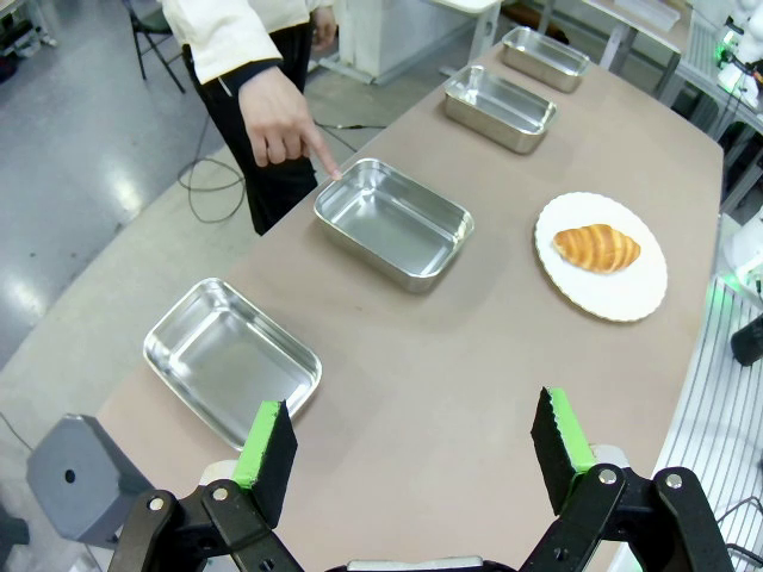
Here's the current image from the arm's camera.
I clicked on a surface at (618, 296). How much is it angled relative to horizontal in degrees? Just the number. 10
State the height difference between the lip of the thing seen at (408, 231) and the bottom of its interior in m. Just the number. 0.048
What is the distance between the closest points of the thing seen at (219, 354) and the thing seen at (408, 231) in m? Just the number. 0.126
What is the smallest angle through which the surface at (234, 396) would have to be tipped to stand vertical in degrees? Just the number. 90
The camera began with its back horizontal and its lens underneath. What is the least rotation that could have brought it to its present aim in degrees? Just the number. 29
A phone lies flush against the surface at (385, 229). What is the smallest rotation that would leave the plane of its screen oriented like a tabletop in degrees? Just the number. 1
